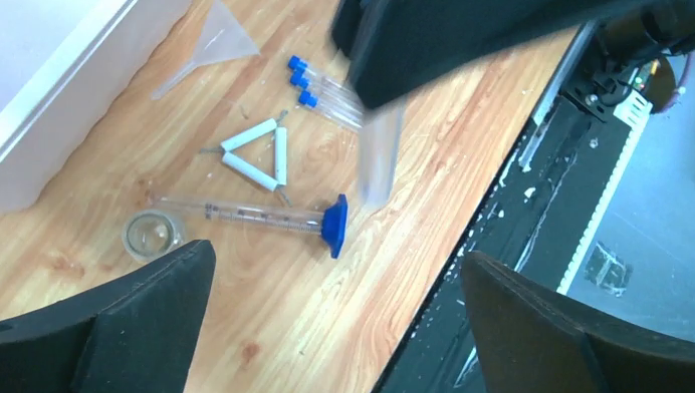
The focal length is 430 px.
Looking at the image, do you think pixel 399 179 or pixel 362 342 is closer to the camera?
pixel 362 342

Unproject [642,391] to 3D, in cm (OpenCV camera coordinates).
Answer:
(4.1, 2.7, 6.1)

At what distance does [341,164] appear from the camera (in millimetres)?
427

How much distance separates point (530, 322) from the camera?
9.6cm

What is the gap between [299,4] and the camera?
0.44 m

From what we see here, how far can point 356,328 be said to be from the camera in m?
0.41

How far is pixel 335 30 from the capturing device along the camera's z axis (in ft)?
0.37

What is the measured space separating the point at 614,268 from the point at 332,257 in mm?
332

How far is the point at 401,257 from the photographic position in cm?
42.9

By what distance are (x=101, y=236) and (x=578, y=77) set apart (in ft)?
1.75

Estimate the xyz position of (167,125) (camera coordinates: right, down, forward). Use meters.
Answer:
(-0.163, -0.064, 0.388)

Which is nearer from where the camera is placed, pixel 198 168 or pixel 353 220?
pixel 198 168

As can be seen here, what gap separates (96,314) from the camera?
81 millimetres

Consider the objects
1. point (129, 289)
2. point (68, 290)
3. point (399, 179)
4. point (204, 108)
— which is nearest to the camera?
point (129, 289)

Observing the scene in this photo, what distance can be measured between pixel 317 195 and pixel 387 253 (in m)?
0.09

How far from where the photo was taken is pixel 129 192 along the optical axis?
37.1 cm

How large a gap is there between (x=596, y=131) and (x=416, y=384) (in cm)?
35.4

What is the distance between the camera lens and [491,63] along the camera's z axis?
19.37 inches

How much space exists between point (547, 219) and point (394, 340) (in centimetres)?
21.7

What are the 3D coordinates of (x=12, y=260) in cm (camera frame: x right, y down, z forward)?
(-27.2, 5.2, 34.0)

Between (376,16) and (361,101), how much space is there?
0.071 feet

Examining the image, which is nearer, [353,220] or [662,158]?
[353,220]

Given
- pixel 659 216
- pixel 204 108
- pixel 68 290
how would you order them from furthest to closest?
pixel 659 216
pixel 204 108
pixel 68 290
